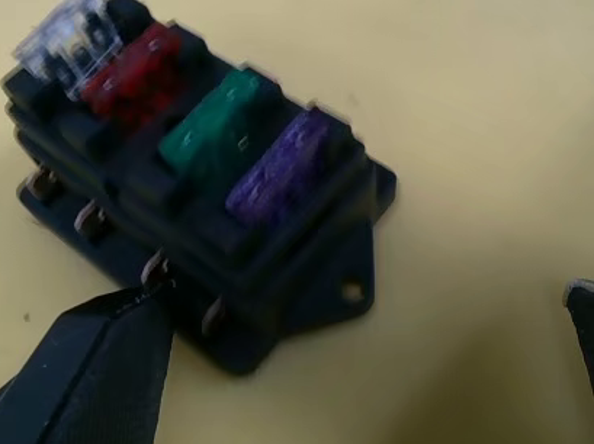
Suppose the purple fuse seen at [265, 195] is centered in the frame; which way should the camera turn to center the red fuse seen at [138, 84] instead, left or right? left
From the camera's view, can you rule out the red fuse seen at [138, 84] being to the right of the purple fuse seen at [265, 195]? yes
Discarding the one that sits higher in the picture, which of the purple fuse seen at [265, 195] or the red fuse seen at [138, 84] is kept? the purple fuse
